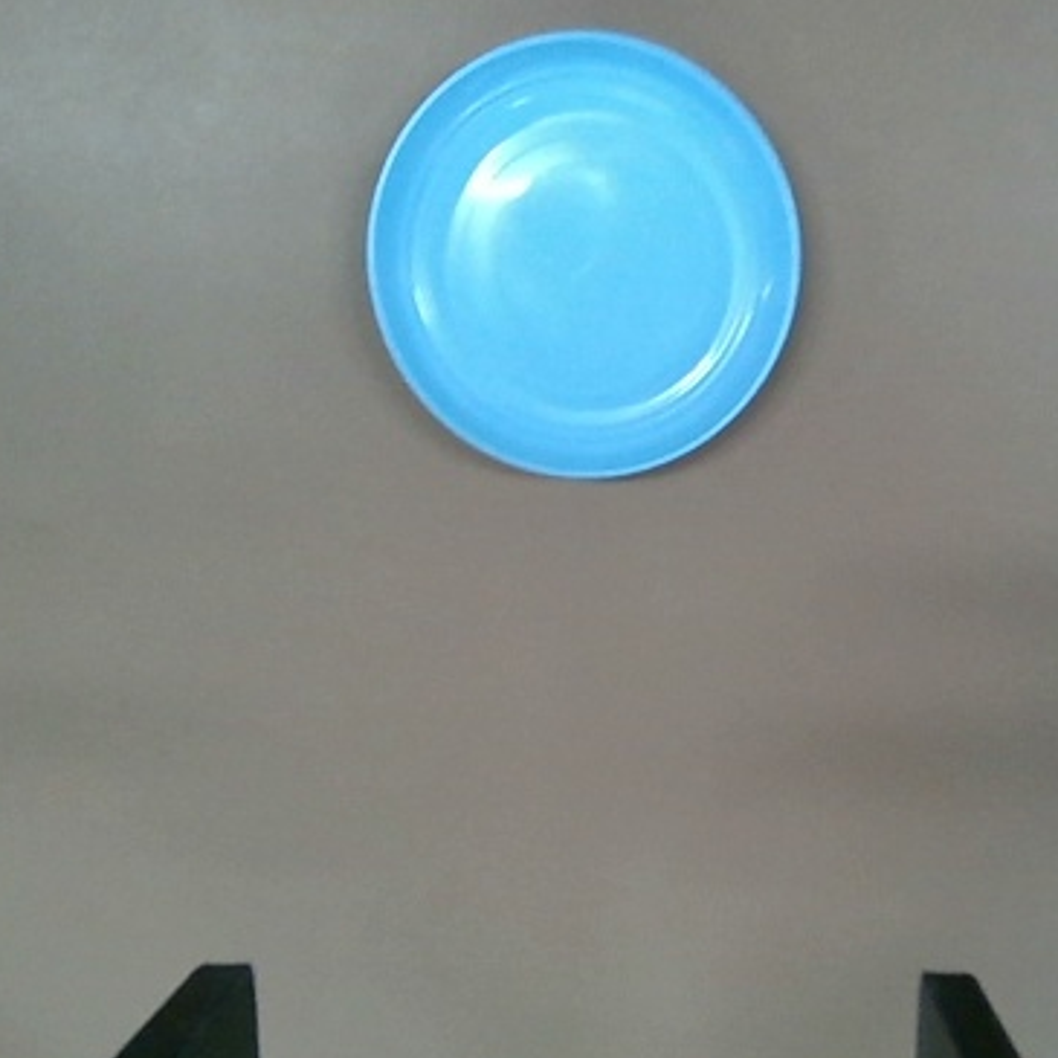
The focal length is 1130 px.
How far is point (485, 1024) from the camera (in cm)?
64.9
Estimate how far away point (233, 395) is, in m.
0.55
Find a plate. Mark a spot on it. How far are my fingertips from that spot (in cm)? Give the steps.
Where the fingertips would meet: at (597, 992), depth ~ 16.4 cm
Plate: at (584, 218), depth ~ 53.1 cm
Forward = object depth - fingertip depth = 53.1 - 16.4 = 36.7 cm
Right of the fingertips ~ -3.0 cm
Down from the fingertips ~ -23.3 cm
Total distance = sqrt(forward**2 + right**2 + down**2) = sqrt(36.7**2 + (-3.0)**2 + (-23.3)**2) = 43.6 cm
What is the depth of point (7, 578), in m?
0.58
